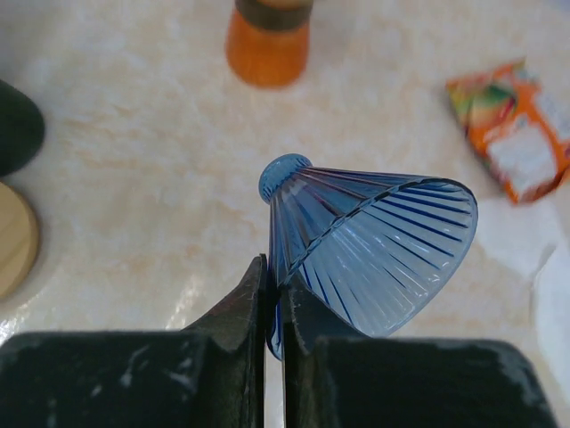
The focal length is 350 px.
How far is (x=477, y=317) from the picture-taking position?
348 mm

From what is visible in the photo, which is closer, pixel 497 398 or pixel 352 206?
pixel 497 398

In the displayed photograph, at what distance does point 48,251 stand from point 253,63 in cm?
26.1

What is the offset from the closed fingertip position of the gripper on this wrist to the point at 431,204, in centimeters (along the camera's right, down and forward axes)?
(6.8, -2.6, 0.4)

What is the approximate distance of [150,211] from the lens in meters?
0.327

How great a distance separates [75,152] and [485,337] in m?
0.440

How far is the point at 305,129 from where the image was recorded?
1.211 ft

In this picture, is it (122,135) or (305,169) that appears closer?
(305,169)

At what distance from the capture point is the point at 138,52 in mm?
362

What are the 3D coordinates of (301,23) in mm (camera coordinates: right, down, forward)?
(15, -174, 312)

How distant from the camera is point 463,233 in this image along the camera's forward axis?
0.153 metres

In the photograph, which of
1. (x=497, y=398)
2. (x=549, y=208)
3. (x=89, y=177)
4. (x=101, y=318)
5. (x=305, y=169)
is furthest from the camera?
(x=549, y=208)

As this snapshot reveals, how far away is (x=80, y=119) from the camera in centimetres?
33.8

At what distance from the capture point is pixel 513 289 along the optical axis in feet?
1.182

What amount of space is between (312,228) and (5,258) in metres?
0.286

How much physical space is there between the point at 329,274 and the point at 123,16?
1.211ft

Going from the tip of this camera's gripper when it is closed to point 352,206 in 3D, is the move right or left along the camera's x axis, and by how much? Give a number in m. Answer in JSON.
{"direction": "right", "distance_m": 0.025}

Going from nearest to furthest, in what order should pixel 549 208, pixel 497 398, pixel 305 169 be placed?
pixel 497 398
pixel 305 169
pixel 549 208

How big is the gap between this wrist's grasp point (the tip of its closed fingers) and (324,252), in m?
0.032

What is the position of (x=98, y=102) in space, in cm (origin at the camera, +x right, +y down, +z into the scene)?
(-18.6, -11.3, 34.4)

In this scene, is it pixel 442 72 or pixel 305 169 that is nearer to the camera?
pixel 305 169

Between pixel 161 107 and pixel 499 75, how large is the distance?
14.66 inches

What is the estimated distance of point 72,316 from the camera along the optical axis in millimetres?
298

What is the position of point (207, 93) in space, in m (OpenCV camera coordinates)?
(-0.081, -0.129, 0.363)

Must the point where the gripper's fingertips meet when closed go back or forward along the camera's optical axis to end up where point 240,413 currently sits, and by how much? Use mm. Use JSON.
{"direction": "back", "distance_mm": 97}

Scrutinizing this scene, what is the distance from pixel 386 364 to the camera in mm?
32

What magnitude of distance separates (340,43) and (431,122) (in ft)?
0.454
